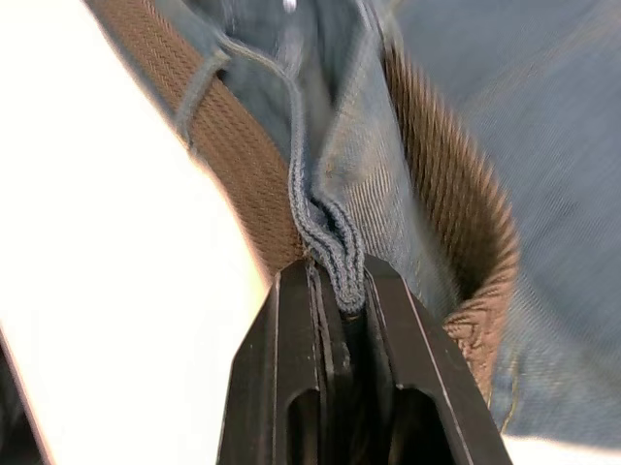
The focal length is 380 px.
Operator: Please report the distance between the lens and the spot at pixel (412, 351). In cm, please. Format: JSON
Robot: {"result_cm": 6.1}
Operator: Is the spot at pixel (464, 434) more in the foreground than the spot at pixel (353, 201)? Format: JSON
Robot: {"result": true}
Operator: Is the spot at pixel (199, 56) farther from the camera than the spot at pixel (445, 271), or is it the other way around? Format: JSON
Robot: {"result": "spot at pixel (199, 56)"}
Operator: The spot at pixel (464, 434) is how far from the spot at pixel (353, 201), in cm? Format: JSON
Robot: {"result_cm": 6.3}
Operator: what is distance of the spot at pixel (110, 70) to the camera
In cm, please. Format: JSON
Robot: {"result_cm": 20.7}
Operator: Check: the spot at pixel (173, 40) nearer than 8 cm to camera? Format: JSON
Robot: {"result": false}
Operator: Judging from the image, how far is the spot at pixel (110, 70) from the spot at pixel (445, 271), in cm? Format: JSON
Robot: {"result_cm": 20.2}
